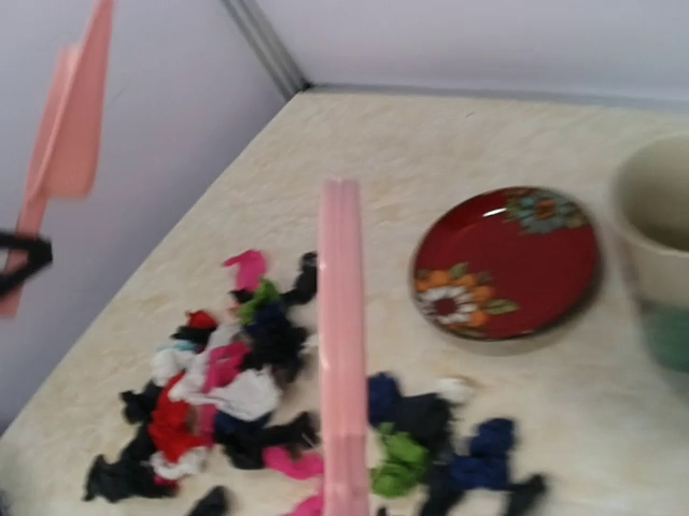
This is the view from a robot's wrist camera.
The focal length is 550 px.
**Question:** what depth is the brush near (342, 344) at
A. 0.40 m
B. 0.11 m
C. 0.21 m
D. 0.74 m
**Answer:** B.

**Question:** Report the depth value at the spot at (474, 262).
A. 0.46 m
B. 0.21 m
C. 1.00 m
D. 2.18 m
**Answer:** A.

**Question:** Which has the larger depth value, the scraps near (238, 387) or the beige cup near (657, 221)?
A. the scraps
B. the beige cup
**Answer:** A.

**Question:** Find the distance between the spot at (650, 432) and the camera.
A. 0.31 m
B. 0.66 m
C. 0.15 m
D. 0.07 m
**Answer:** A.

**Question:** I'd like the distance from the camera to the spot at (354, 142).
A. 1.05 m
B. 0.30 m
C. 0.69 m
D. 0.45 m
**Answer:** C.

**Question:** Relative to the camera, is the spot at (54, 297) nearer than the spot at (114, 375)?
A. Yes
B. No
**Answer:** B.

**Question:** Taking depth into account, what's the distance between the brush near (342, 344) and the beige cup near (657, 221)?
A. 0.09 m
B. 0.29 m
C. 0.16 m
**Answer:** B.

